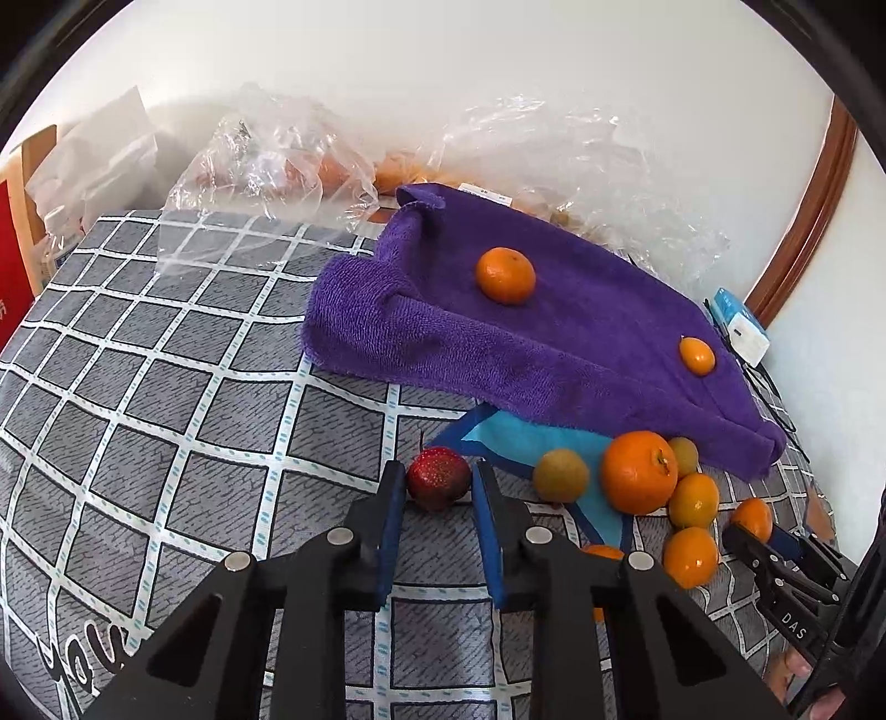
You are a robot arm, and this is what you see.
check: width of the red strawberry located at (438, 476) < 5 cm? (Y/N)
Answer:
Y
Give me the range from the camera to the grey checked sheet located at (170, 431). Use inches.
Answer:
Its depth is about 4.2 in.
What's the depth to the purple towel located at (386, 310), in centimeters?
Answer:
I'd estimate 13.5 cm.
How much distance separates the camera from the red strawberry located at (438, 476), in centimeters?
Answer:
I'd estimate 11.4 cm.
